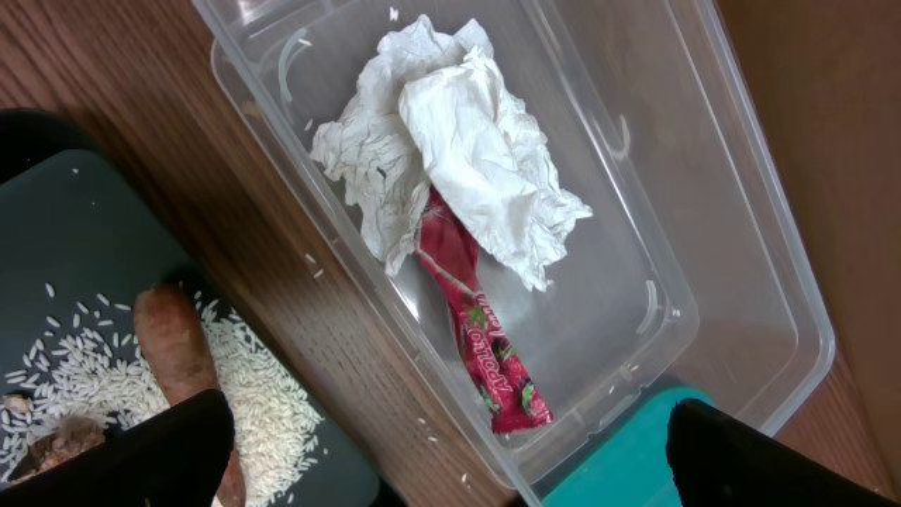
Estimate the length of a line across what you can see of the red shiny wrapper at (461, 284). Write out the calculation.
Actual size ≈ 12.4 cm
Endpoints: (427, 205), (525, 428)
Size in pixels = √((525 − 427)² + (428 − 205)²) = 244 px
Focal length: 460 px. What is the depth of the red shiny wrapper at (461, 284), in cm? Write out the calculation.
Distance = focal length × actual size ÷ size in pixels = 460 × 12.4 ÷ 244 = 23.4 cm
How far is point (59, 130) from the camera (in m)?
0.205
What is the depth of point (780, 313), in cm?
25.7
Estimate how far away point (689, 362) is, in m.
0.344
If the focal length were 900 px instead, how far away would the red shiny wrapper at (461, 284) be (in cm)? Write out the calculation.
Distance = focal length × actual size ÷ size in pixels = 900 × 12.4 ÷ 244 = 45.7 cm
